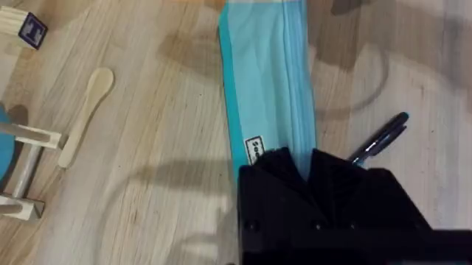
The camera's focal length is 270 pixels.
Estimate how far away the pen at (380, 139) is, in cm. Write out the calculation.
True size ≈ 1.7 cm
Endpoints: (374, 133), (386, 146)
Size in pixels = √((386 − 374)² + (146 − 133)²) = 18 px
Depth = focal length × true size ÷ size in pixels = 270 × 1.7 ÷ 18 = 25.5 cm
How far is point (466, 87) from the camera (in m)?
0.289
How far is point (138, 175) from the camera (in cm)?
26.9
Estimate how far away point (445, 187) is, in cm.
26.6
